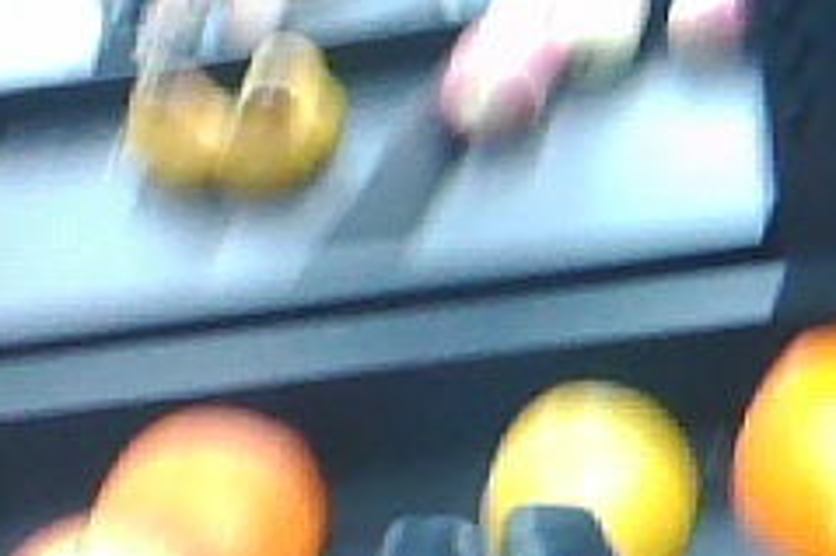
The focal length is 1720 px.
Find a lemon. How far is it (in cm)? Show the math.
Pixel: (603, 449)
Endpoints: (497, 447), (694, 510)
Size in the image = sqrt((694 - 497)^2 + (510 - 447)^2) = 207 px
Physical size ≈ 8.1 cm
Distance = focal length * physical size / size in the image = 1720 * 8.1 / 207 = 67.3 cm
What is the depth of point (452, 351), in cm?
82.5
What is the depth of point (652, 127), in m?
1.369
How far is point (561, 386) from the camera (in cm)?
82.0
